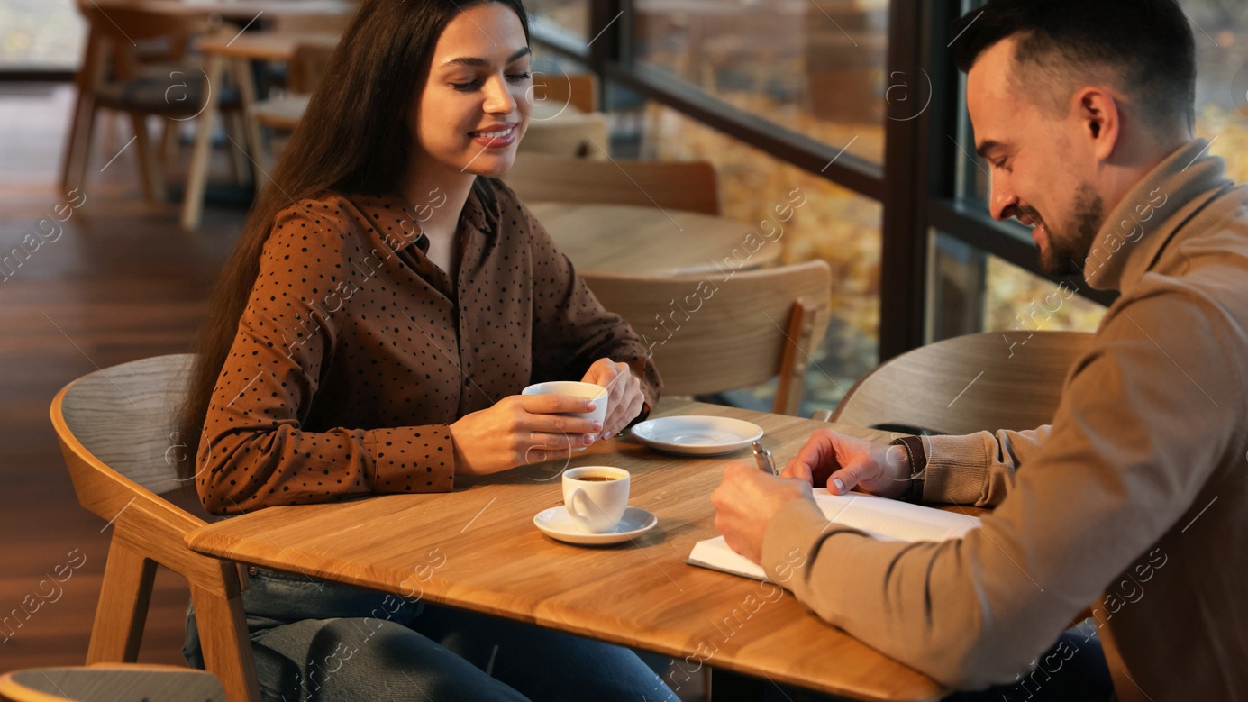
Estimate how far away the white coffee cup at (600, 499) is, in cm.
140.2
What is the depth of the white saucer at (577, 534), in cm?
142.5
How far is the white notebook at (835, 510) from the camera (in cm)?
143.4
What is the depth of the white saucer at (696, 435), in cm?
176.7
